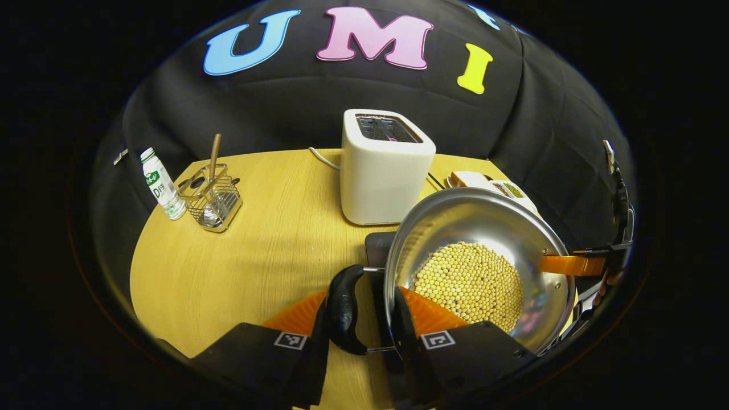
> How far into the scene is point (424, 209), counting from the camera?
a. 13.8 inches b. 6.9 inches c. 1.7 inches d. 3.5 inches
b.
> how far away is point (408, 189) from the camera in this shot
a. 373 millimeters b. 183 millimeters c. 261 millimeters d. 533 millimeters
c.
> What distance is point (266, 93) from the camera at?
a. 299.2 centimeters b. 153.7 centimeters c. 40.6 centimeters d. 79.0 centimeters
c.
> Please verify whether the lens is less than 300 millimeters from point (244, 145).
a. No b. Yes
a.
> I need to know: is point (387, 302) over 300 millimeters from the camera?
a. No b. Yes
a.
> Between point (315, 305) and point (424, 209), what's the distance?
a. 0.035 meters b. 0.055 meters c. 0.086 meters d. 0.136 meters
d.
